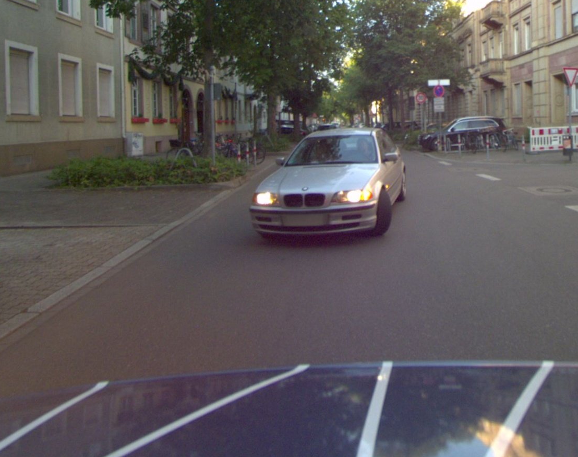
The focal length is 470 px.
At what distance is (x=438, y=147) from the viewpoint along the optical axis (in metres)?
20.9

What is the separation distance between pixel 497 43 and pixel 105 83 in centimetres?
2239

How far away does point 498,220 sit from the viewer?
719 centimetres

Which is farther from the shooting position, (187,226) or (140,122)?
(140,122)

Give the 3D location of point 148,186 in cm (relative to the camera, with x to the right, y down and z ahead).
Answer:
(-323, -109, 1252)

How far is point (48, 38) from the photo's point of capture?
1627 centimetres

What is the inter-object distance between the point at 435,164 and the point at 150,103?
1466cm

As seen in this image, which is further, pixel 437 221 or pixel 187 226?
pixel 187 226

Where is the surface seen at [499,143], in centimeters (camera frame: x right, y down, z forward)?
(952, -361, 1977)

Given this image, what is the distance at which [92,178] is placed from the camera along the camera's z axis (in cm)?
1247

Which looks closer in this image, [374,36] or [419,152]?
[419,152]

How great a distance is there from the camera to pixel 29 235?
856 cm

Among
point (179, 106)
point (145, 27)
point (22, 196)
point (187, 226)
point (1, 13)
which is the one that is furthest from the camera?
point (179, 106)

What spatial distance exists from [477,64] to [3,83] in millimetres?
28571

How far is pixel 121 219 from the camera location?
9.52 m

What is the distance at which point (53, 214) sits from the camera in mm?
10150

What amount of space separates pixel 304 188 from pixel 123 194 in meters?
7.04

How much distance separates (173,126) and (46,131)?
11.4 metres

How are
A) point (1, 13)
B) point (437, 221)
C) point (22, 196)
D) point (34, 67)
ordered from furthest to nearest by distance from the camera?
1. point (34, 67)
2. point (1, 13)
3. point (22, 196)
4. point (437, 221)

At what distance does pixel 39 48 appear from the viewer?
15.9 m

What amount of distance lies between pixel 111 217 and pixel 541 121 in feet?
68.1

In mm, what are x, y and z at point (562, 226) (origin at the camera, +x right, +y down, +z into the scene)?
(4061, 50, 6524)

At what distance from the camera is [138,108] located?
77.6 feet
